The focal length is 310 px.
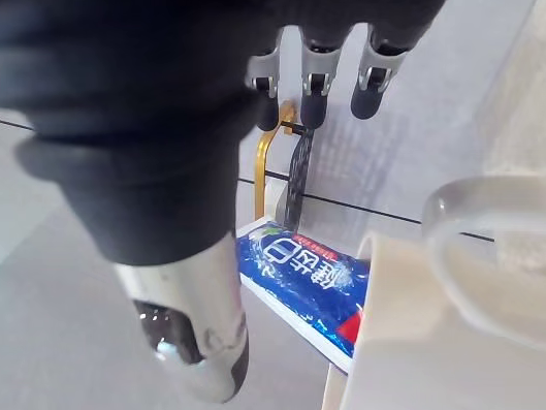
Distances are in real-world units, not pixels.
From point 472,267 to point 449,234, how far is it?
0.014 metres

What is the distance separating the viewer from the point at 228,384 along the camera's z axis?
9.2 cm

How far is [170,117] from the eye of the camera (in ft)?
0.163

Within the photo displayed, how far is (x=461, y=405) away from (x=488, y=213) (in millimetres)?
72

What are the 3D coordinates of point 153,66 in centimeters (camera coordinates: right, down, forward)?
(-1.7, -2.0, 4.4)

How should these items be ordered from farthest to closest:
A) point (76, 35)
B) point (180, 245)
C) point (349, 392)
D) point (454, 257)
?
point (454, 257) > point (349, 392) > point (180, 245) > point (76, 35)

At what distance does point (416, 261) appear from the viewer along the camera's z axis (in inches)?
4.33

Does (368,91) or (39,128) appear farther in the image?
(368,91)

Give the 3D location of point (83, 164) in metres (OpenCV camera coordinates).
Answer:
(-0.032, -0.007, 0.051)

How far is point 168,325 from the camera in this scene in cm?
7.3

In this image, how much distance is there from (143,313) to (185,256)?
20 millimetres

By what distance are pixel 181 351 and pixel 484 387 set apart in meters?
0.081

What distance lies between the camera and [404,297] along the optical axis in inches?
3.98

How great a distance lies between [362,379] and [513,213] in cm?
8.2

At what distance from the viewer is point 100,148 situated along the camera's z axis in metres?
0.050

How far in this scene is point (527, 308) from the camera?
0.316 ft

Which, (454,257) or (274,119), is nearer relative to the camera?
(454,257)

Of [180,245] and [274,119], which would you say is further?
[274,119]

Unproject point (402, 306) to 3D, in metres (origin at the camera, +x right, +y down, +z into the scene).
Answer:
(0.041, 0.032, 0.099)

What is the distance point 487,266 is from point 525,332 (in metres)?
0.022

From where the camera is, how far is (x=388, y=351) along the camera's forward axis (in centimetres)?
9.1

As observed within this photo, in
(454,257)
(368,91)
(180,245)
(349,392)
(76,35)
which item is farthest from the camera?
(368,91)

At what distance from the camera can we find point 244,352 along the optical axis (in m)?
0.092
